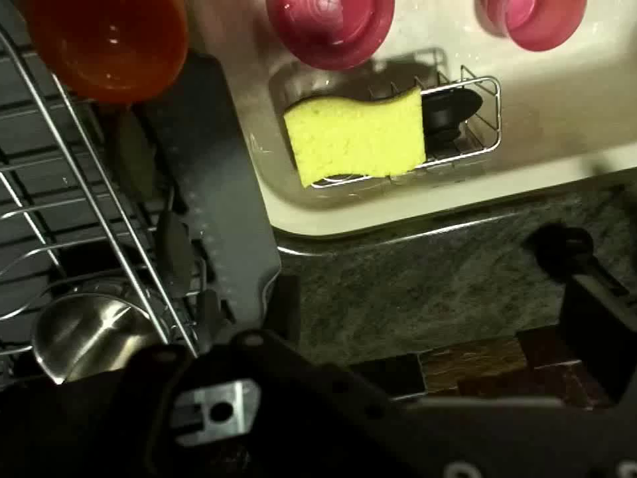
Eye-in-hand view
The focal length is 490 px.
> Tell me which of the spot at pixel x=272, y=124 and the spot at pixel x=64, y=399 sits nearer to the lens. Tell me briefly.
The spot at pixel x=64, y=399, it seems.
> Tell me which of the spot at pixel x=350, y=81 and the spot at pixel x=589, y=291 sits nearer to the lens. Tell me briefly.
The spot at pixel x=589, y=291, it seems.
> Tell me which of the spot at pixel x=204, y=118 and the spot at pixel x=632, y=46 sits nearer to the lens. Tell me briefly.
The spot at pixel x=204, y=118, it seems.
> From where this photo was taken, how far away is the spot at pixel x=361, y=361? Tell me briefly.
Roughly 19.4 in.
